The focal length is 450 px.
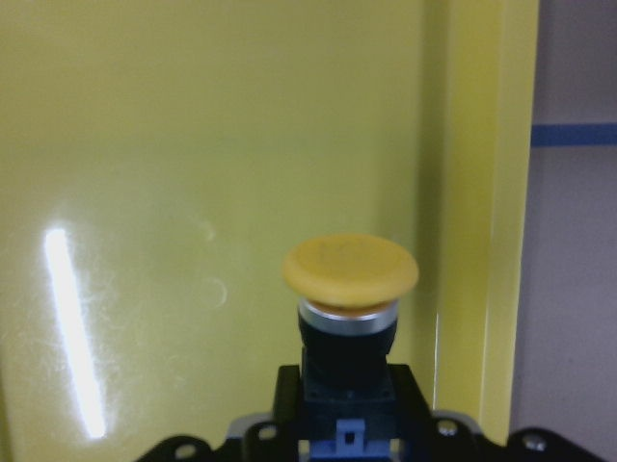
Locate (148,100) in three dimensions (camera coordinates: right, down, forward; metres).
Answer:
(-0.070, -0.057, 0.196)

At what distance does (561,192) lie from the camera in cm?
20.9

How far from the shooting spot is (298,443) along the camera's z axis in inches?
4.27

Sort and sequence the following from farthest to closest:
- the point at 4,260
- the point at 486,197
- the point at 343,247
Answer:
1. the point at 4,260
2. the point at 486,197
3. the point at 343,247

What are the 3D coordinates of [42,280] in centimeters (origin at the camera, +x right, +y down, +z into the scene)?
(-12.5, 2.3, 20.9)

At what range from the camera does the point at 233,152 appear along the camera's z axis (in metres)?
0.20

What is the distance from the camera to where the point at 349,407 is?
0.404ft

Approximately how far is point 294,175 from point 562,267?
0.14m

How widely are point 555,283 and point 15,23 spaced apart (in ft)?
0.89

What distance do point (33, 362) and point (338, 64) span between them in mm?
201

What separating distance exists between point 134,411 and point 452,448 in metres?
0.17

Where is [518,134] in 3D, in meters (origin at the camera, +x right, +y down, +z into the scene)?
(0.081, -0.038, 0.174)

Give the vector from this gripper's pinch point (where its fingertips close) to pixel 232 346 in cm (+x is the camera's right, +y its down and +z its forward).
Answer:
(-4.9, -0.1, 5.7)

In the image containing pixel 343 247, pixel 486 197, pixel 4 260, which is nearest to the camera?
pixel 343 247

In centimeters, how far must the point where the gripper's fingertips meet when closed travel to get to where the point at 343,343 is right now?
4.3

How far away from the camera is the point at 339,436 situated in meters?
0.12

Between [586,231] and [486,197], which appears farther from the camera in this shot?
[586,231]

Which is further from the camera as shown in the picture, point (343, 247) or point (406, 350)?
point (406, 350)

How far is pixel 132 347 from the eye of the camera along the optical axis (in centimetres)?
21.6

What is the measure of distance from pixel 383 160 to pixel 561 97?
0.277 ft

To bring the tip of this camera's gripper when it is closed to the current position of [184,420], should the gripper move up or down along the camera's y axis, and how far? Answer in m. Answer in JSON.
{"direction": "down", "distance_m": 0.037}

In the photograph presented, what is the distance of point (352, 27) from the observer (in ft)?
0.63

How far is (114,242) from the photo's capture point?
20.7 cm

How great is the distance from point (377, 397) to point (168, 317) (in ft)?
0.40

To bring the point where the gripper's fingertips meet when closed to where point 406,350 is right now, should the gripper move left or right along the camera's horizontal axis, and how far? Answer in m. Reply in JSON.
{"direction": "right", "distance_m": 0.035}

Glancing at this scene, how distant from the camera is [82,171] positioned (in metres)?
0.20
